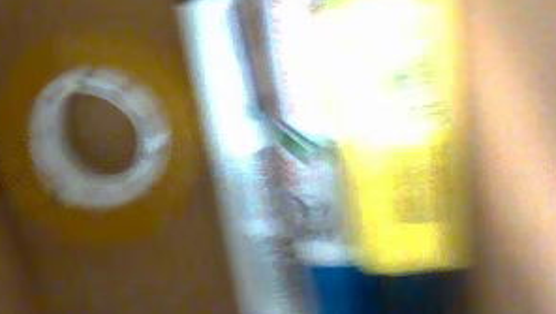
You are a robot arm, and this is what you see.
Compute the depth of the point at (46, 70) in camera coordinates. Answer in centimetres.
16.2 cm
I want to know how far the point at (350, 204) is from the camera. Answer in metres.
0.169 m
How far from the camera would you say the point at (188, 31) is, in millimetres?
166 mm
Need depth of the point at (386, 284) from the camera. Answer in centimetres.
17.6 cm
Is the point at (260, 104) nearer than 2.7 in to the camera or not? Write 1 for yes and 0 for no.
0
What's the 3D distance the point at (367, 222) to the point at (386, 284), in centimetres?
1.9 cm
